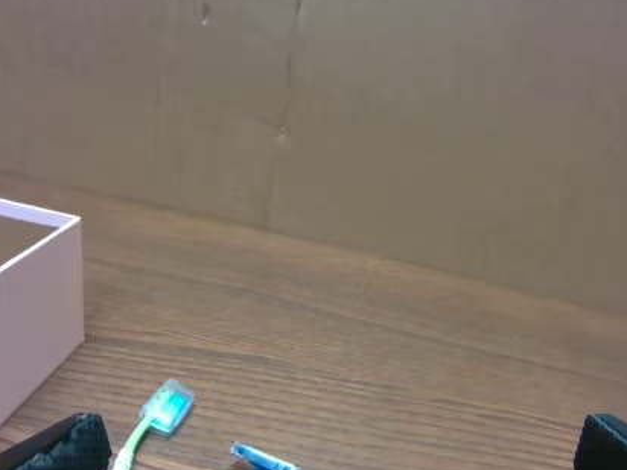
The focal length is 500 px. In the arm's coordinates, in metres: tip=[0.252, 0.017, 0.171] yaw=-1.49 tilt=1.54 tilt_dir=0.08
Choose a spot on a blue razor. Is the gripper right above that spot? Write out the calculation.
Blue razor: at (270, 464)
Spot straight below the gripper: below the image
Error right in the image ≈ -0.007 m
Error up in the image ≈ 0.142 m
Image right, in the arm's axes = (cos(yaw), sin(yaw)) = (cos(-1.49), sin(-1.49)) = (0.081, -0.997)
Image up, in the arm's axes = (-sin(yaw), cos(yaw)) = (0.997, 0.081)
Move = error right * image right + error up * image up = -0.007 * (0.081, -0.997) + 0.142 * (0.997, 0.081) = (0.141, 0.018) m
Target = tip + move = (0.252, 0.017) + (0.141, 0.018) = (0.393, 0.035) m
Length of the move = sqrt(0.141^2 + 0.018^2) = 0.142 m
Lined up (within 0.02 m)? 0.142 >= 0.02, so no
